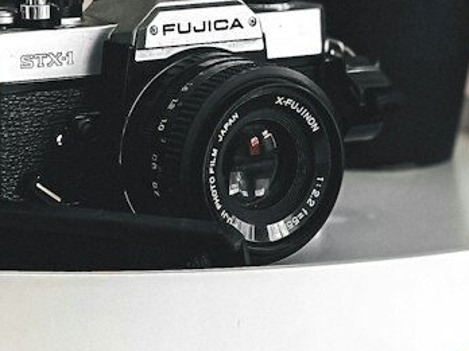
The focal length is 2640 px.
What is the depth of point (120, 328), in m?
0.696
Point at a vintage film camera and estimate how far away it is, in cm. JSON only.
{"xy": [81, 136], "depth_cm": 77.4}
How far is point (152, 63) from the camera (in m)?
0.766
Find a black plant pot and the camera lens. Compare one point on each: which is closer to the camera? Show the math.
Black plant pot: pixel (390, 2), depth ≈ 88.7 cm
Camera lens: pixel (236, 149), depth ≈ 75.2 cm
Depths: 75.2 < 88.7
Closer: camera lens
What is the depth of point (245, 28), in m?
0.782
